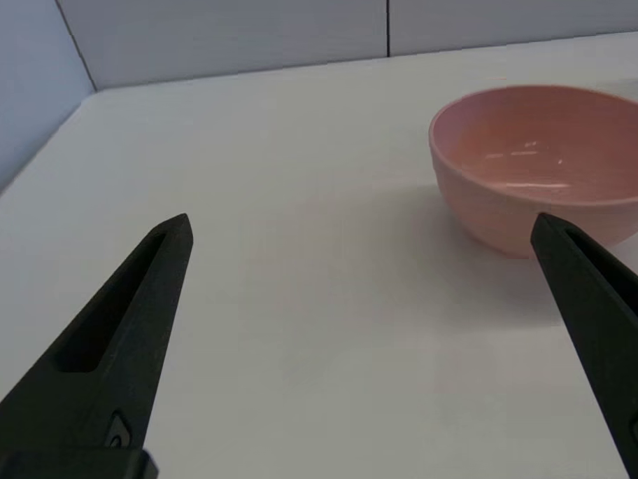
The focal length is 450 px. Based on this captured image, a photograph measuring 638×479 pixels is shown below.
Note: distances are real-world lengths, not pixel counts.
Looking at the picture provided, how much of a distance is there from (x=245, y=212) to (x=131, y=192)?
4.89 inches

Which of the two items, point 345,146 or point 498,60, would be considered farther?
point 498,60

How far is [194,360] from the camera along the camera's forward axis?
0.269 metres

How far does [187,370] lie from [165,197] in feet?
0.642

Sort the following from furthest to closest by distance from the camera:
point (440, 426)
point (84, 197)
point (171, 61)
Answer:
point (171, 61)
point (84, 197)
point (440, 426)

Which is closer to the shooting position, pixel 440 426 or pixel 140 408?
pixel 140 408

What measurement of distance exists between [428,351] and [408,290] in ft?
0.157

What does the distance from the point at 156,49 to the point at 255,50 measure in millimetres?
131

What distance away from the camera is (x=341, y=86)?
0.557m

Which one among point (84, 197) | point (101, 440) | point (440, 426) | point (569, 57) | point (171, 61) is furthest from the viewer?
point (171, 61)

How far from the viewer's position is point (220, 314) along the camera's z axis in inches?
11.59

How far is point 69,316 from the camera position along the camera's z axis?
0.311 meters

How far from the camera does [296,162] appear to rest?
1.408 feet

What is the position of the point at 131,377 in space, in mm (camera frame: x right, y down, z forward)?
(-33, 24, 80)

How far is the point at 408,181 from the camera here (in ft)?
1.263

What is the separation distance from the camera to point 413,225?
34.0 cm

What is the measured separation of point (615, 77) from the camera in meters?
0.493

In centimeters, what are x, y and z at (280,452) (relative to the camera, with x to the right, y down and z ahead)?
(-1.9, 10.5, 22.0)

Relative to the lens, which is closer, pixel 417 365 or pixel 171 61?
pixel 417 365

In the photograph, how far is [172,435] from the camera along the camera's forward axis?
0.234 metres

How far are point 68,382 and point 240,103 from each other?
1.695ft

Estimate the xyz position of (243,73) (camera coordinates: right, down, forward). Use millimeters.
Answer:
(-104, -229, 629)

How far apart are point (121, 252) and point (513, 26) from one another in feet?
1.841
